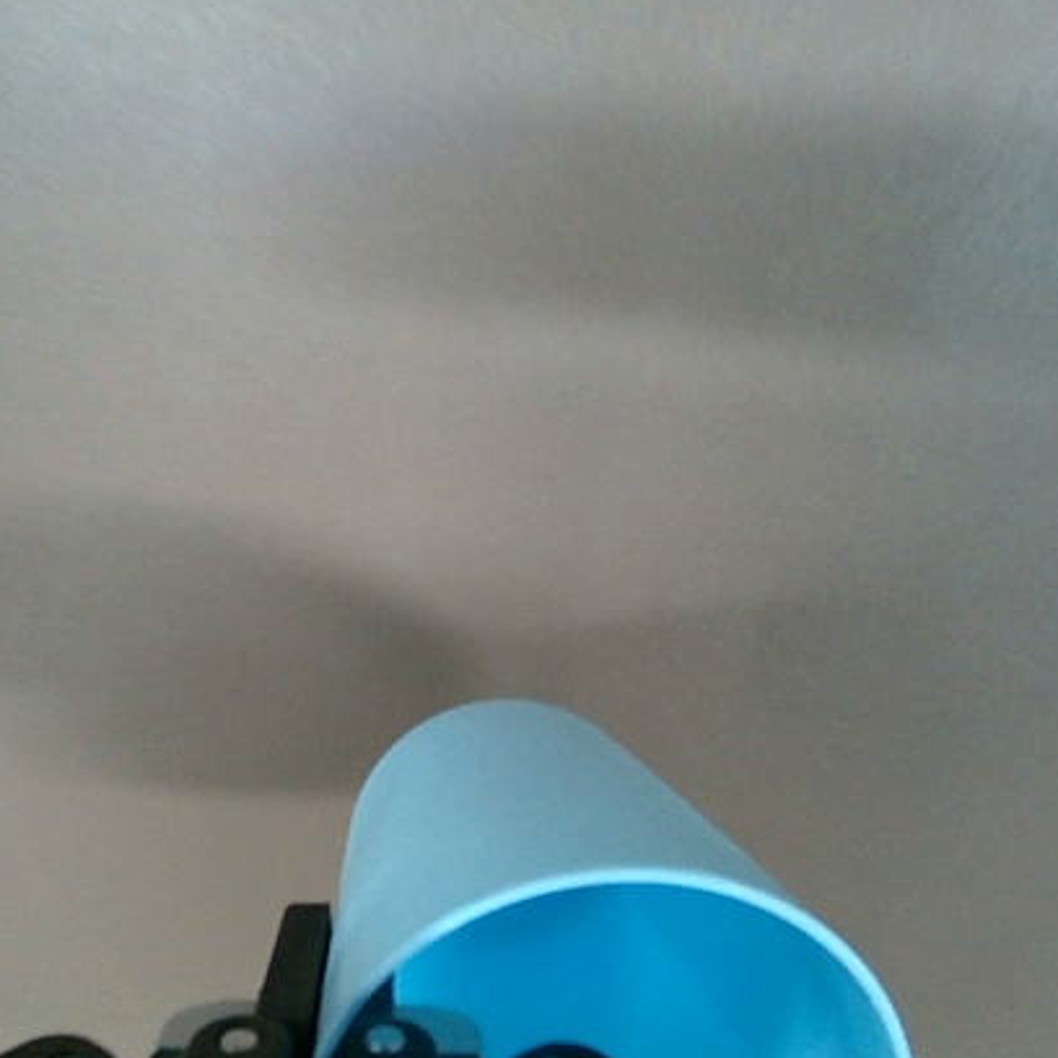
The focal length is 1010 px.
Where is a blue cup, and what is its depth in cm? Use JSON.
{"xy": [532, 888], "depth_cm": 12.0}
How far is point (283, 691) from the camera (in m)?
0.246
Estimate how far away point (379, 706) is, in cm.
24.6
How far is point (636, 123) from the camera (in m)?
0.183
